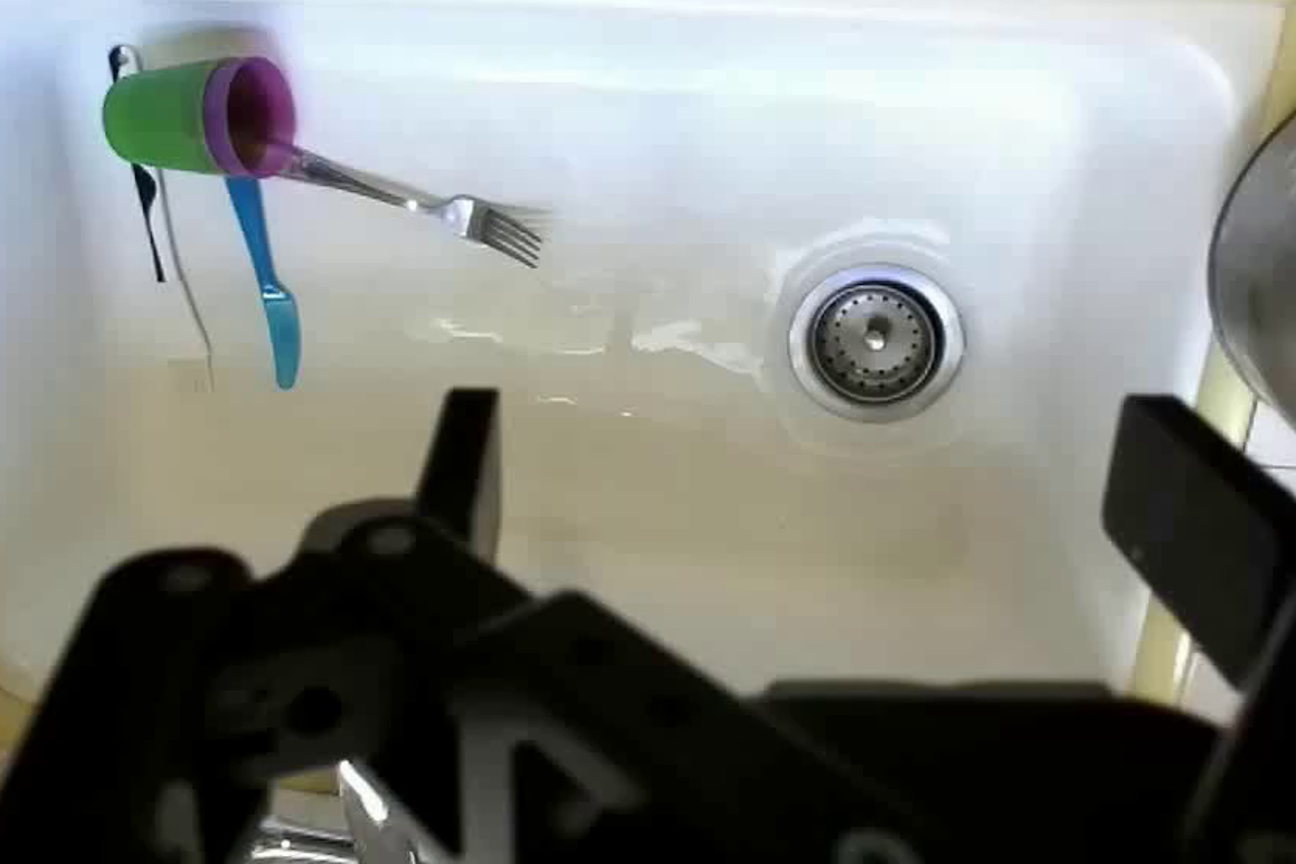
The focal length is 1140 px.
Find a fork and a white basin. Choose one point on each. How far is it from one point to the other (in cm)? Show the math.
Fork: pixel (497, 225), depth ≈ 75.3 cm
White basin: pixel (767, 132), depth ≈ 70.1 cm
Offset across the image ≈ 17.8 cm
Depth offset = 75.3 - 70.1 = 5.2 cm
Straight-line distance = √(offset across the image² + depth offset²) = √(17.8² + 5.2²) = 18.5 cm
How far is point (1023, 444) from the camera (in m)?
0.740
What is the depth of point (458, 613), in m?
0.102
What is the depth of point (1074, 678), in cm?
68.7
